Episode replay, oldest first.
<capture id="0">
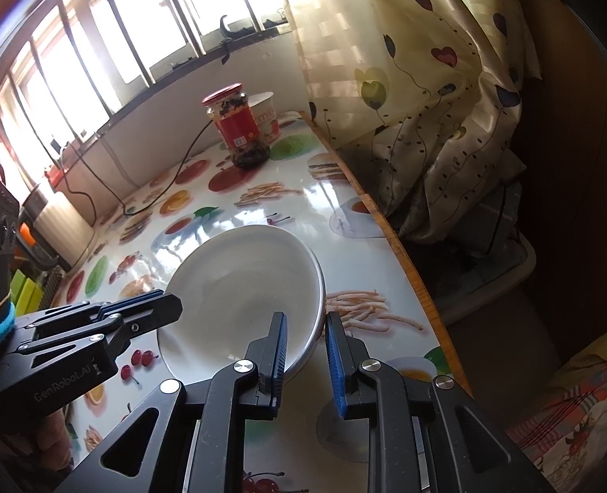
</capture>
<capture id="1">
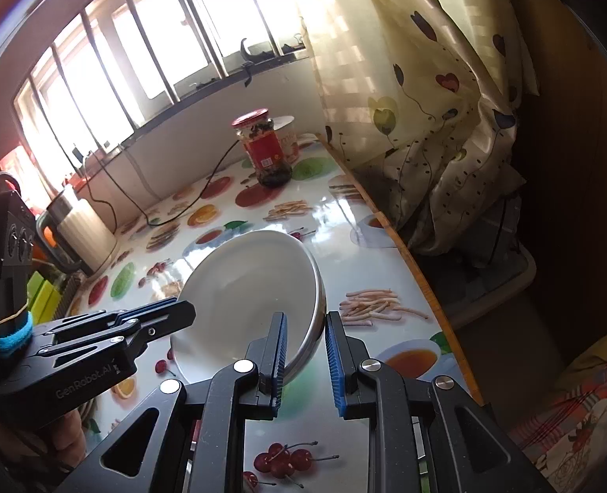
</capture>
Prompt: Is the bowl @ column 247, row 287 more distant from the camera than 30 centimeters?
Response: No.

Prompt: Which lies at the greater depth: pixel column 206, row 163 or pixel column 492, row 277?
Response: That's pixel column 206, row 163.

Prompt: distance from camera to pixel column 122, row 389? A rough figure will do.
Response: Approximately 21 centimeters.

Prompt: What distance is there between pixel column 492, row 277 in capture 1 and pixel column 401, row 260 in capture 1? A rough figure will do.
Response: 45 centimeters

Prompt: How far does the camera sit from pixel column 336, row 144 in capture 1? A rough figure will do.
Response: The camera is 50 centimeters from pixel column 336, row 144 in capture 1.

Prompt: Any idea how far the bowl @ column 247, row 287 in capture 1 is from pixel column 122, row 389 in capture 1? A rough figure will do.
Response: Roughly 26 centimeters in a straight line.

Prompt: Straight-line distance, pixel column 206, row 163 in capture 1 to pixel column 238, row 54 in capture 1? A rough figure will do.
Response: Roughly 32 centimeters in a straight line.

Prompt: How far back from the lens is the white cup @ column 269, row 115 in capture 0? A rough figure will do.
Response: About 39 centimeters from the camera.

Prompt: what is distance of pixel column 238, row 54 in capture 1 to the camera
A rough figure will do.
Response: Maybe 47 centimeters.

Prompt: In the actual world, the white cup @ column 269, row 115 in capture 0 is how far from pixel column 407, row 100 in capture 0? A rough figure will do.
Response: I get 24 centimeters.

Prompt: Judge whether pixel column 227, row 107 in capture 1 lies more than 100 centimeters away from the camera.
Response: No.

